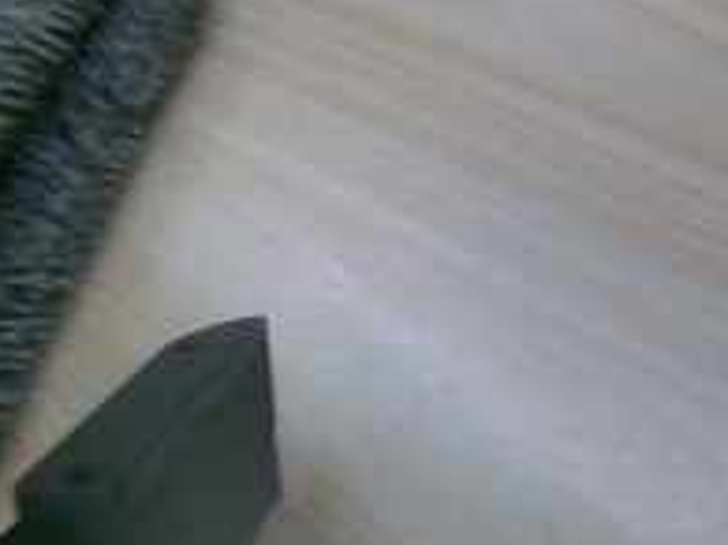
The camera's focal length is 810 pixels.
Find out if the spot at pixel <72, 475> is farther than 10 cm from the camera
no

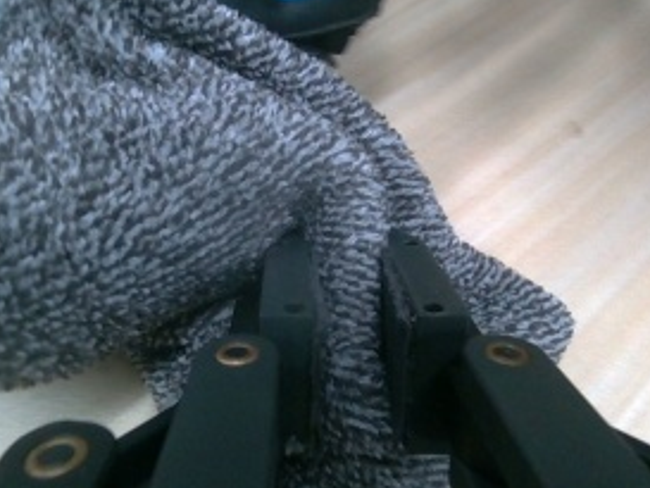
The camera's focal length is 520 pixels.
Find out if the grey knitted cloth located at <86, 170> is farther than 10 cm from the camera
no

